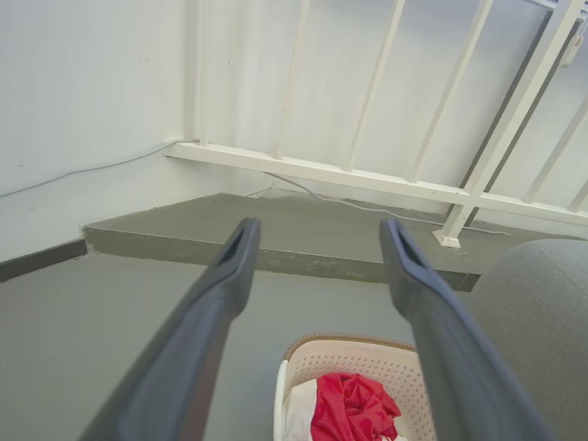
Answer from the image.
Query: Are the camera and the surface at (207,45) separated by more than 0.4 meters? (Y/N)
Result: Y
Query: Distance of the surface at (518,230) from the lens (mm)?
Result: roughly 1128 millimeters
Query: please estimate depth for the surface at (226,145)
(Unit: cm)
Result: roughly 86.3 centimeters
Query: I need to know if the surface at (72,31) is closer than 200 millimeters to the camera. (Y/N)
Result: N
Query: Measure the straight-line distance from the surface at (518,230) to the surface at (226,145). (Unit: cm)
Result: roughly 113.9 centimeters
